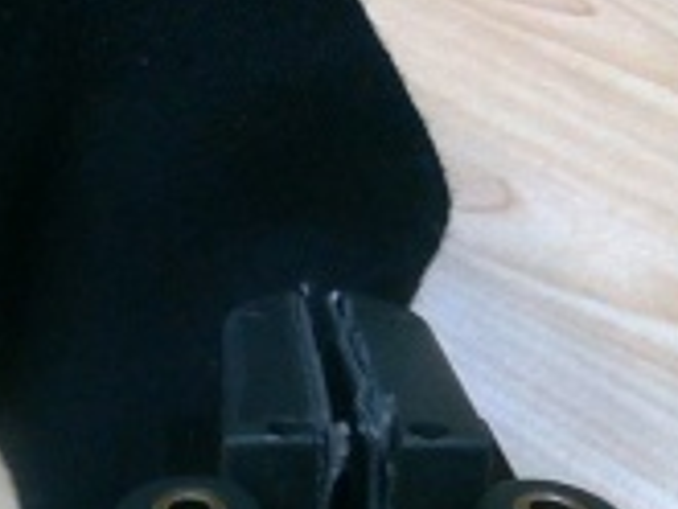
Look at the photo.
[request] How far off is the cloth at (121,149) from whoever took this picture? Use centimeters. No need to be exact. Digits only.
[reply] 14
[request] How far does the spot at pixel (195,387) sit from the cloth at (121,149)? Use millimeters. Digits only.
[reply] 39
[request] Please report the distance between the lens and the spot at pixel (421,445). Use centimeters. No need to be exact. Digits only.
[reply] 8
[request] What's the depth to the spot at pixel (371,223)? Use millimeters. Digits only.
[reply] 147
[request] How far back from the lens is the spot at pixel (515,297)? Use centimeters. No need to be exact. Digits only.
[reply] 20
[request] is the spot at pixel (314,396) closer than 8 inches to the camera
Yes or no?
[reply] Yes.
